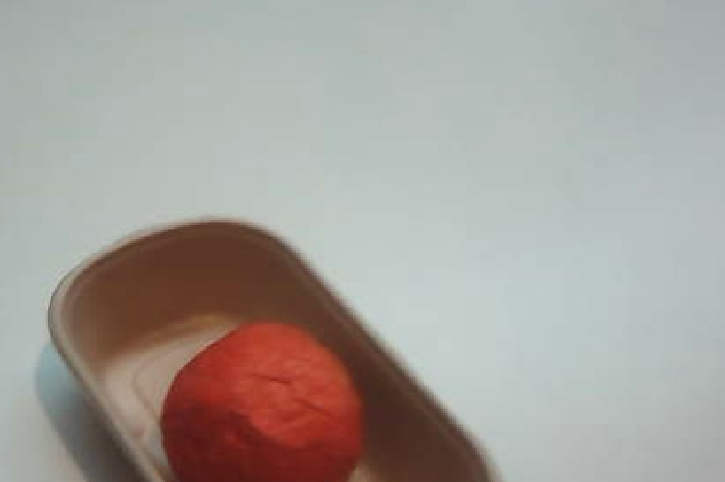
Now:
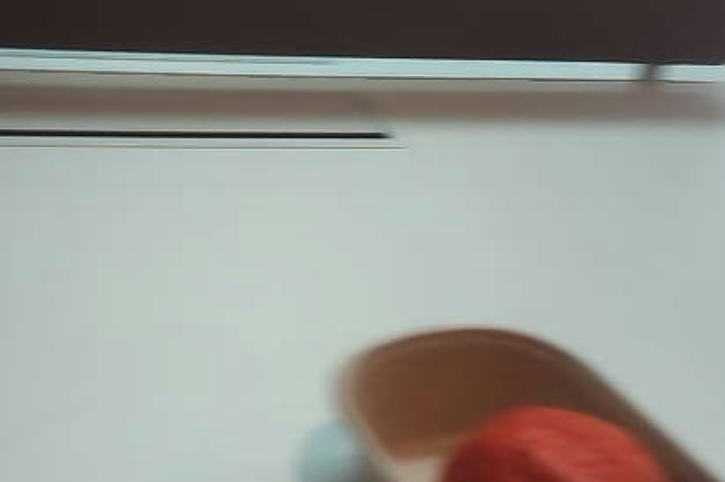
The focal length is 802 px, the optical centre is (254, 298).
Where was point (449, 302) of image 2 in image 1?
[191, 168]
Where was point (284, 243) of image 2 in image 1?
[20, 117]
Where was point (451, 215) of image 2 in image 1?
[197, 60]
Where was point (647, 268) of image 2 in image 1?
[383, 103]
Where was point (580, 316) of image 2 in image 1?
[315, 168]
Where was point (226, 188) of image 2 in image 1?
out of view
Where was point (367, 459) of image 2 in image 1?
[83, 386]
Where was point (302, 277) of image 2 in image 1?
[40, 157]
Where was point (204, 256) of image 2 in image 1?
out of view
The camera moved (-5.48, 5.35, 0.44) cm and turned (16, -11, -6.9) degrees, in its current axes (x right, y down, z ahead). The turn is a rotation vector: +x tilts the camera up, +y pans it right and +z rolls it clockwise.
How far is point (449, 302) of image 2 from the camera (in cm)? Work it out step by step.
In image 1: (191, 168)
Lens distortion: small
Corrected for the turn = (191, 168) rotated by (-16, 11, 6.9) degrees = (349, 396)
Parallax in x = 349 - 449 = -100 px
Pixels from centre = 349 - 254 = 95 px
Depth = (focal length · move right - pixels from centre · move ahead) / parallax = (802 · (-5.48) - 95 · 0.44) / (-100) = (-4394.96 - 41.8) / (-100) = -4436.76 / (-100) = 44.4 cm
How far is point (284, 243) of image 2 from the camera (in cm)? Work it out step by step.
In image 1: (20, 117)
Lens distortion: small
Corrected for the turn = (20, 117) rotated by (-16, 11, 6.9) degrees = (193, 330)
Parallax in x = 193 - 284 = -91 px
Pixels from centre = 193 - 254 = -61 px
Depth = (focal length · move right - pixels from centre · move ahead) / parallax = (802 · (-5.48) - (-61) · 0.44) / (-91) = (-4394.96 - (-26.84)) / (-91) = -4368.12 / (-91) = 48.0 cm
